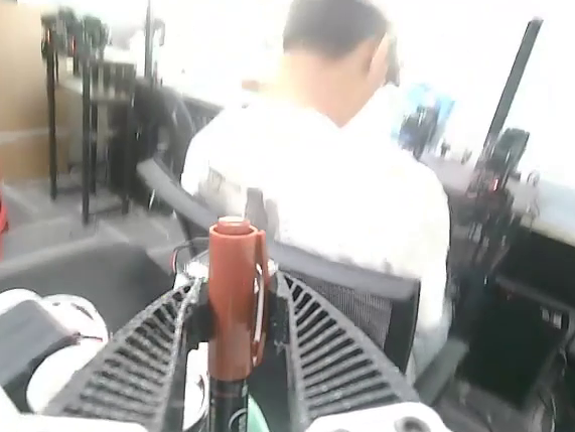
**I want to know how far the marker near (235, 305) is from the camera. (in metres)**
0.13 m

**How far into the scene is point (464, 66), counting from the camera? (in metres)**
1.78 m

**Depth ordering question: point (556, 206) in front of point (136, 119) relative to the camera?**
yes

**Point (11, 74) vs point (123, 272): is the first one nearer the camera?**
no

**Say how far the marker near (235, 305) is from point (556, 206). (in metres)**
1.53 m

**Please report the distance between the lens and point (472, 36). (in metres)**
1.74 m

